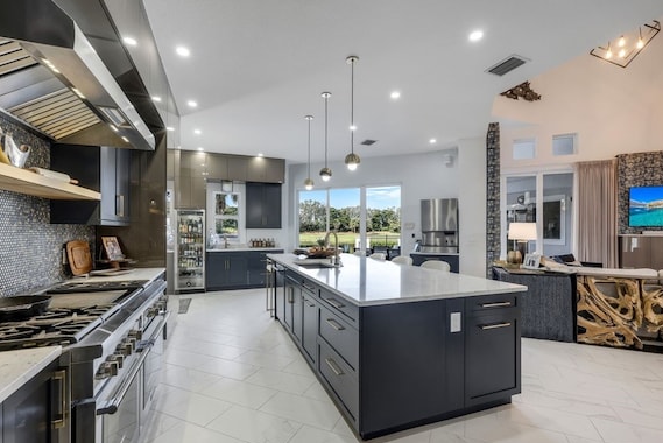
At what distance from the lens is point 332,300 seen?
226 cm

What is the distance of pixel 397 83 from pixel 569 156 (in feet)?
14.5

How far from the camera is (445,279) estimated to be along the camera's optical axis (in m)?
2.55

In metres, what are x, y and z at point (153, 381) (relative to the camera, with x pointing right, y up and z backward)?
(-1.17, -1.06, -2.07)

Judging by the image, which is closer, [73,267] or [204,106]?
[73,267]

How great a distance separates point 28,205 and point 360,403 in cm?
250

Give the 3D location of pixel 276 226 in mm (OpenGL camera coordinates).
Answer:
(-1262, -131, -7345)

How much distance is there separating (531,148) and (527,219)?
1389mm

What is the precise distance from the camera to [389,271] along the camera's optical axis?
311 centimetres

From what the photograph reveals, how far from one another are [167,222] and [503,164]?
6.02 metres

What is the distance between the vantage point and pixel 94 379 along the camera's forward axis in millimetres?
1151

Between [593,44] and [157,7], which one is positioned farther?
[593,44]

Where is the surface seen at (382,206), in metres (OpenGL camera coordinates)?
(1.19, 0.33, -7.27)

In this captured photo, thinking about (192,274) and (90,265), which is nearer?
(90,265)

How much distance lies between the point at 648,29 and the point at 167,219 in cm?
831

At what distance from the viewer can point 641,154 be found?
17.8 ft

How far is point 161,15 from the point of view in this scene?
241 cm

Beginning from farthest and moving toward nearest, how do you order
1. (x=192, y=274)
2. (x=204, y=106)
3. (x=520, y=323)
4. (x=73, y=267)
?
(x=192, y=274), (x=204, y=106), (x=73, y=267), (x=520, y=323)

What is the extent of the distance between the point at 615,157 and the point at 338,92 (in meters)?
5.32

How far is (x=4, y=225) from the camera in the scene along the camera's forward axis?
73.6 inches

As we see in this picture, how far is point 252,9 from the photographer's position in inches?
93.2

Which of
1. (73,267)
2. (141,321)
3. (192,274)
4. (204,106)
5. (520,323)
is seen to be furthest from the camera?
(192,274)

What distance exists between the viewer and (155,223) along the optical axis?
3.43 m
